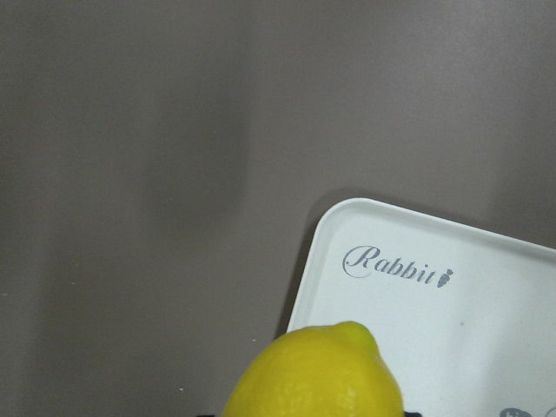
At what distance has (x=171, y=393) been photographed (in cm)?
32.0

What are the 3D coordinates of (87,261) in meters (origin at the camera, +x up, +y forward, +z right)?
(-0.040, 0.314, -0.148)

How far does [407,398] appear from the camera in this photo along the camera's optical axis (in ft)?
1.07

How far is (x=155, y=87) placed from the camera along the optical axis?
0.31 metres

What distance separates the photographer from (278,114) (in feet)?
1.03

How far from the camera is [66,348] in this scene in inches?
12.43

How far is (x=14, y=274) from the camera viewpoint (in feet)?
1.02

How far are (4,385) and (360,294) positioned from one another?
288mm

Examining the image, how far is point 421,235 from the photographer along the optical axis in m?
0.32

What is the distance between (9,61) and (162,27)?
0.12m

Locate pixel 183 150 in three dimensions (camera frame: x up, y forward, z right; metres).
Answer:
(0.047, 0.314, -0.073)

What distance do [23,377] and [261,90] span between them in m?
0.29

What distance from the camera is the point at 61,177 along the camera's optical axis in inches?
12.23

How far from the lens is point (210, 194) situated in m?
0.32

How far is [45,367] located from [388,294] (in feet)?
0.91

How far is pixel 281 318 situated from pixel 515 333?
19.2cm

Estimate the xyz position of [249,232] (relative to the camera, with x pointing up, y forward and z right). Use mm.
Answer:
(-17, 318, -23)

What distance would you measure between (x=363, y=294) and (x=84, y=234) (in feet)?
0.73
